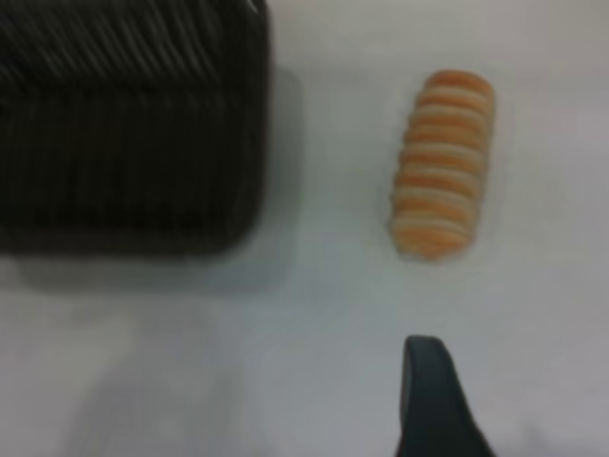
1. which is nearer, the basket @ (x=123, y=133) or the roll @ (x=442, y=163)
roll
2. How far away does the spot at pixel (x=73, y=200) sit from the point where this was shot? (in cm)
48.8
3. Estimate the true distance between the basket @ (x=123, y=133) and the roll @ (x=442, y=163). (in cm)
27.2
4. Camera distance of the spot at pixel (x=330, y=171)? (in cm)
46.8
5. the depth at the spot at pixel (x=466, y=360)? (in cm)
39.8
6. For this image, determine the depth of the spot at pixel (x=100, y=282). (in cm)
47.1
